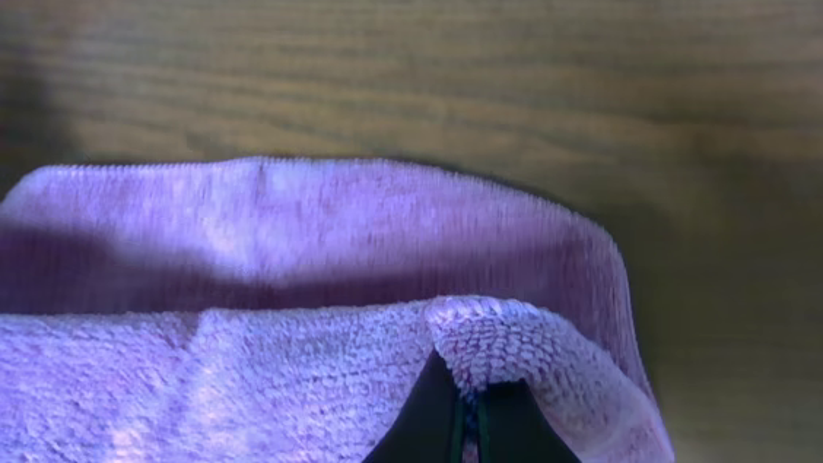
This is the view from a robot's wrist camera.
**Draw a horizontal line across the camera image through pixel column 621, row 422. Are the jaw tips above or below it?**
The jaw tips appear above pixel column 621, row 422 in the camera image.

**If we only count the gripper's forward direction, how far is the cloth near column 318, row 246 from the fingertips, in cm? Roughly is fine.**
About 11 centimeters.

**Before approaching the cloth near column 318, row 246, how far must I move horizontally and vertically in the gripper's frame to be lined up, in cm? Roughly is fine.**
It's 6 centimeters to the left and 3 centimeters down in the gripper's frame.

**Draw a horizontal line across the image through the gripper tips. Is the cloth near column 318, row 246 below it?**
No.

